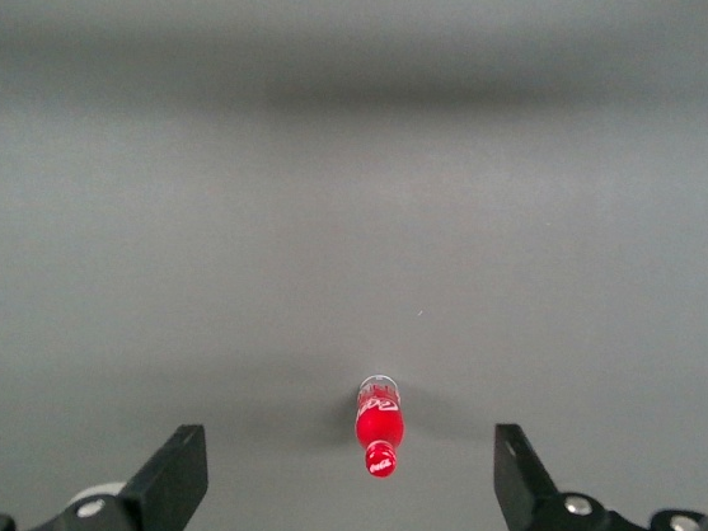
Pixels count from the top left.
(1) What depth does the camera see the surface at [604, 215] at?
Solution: 608 millimetres
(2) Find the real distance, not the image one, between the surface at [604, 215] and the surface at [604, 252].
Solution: 46 millimetres
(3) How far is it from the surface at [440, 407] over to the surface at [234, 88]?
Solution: 471 millimetres
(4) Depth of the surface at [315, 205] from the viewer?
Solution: 626 millimetres
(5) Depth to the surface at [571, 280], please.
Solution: 618 millimetres
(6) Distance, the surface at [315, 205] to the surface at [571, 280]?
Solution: 331 millimetres
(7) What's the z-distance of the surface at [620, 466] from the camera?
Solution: 641 millimetres
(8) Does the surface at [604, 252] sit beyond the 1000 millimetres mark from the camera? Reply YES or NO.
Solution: NO
